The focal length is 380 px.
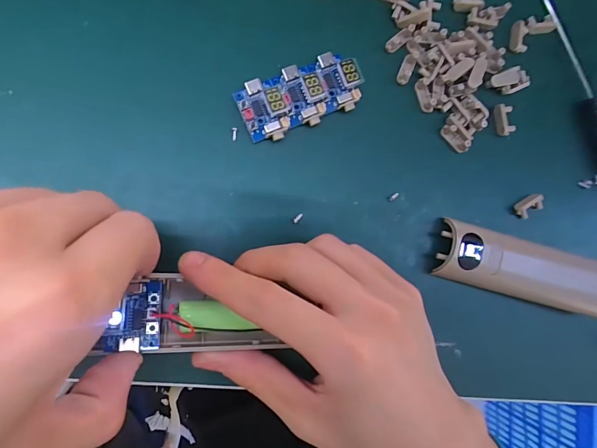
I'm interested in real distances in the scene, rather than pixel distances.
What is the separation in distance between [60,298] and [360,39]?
0.20 metres

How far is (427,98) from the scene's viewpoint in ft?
0.72

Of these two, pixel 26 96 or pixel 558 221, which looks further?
pixel 558 221

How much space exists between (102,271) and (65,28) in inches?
6.14

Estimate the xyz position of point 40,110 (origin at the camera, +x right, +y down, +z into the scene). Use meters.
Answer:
(-0.130, -0.057, 0.189)

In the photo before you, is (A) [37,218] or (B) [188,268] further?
(B) [188,268]

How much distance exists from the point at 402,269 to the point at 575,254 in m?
0.11

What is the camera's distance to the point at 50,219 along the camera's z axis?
10.4 cm

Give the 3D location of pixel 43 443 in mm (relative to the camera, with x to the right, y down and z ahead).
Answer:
(-72, 62, 107)

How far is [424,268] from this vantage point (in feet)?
0.71

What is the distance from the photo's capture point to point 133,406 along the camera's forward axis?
1.064ft

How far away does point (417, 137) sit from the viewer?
0.729 feet

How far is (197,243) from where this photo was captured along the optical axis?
0.658 ft

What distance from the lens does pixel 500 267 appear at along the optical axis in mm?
206

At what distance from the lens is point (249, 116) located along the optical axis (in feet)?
0.65

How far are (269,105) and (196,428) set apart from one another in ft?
0.84

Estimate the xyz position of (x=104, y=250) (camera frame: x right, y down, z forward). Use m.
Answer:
(-0.056, 0.008, 0.109)

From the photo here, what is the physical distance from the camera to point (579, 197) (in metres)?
0.24

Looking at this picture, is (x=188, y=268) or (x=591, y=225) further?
(x=591, y=225)

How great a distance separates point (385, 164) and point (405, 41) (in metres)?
0.07

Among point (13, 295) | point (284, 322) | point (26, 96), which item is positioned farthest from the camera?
point (26, 96)

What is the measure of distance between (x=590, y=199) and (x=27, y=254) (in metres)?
0.29

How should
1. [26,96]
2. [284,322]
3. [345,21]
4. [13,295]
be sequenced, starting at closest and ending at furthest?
1. [13,295]
2. [284,322]
3. [26,96]
4. [345,21]
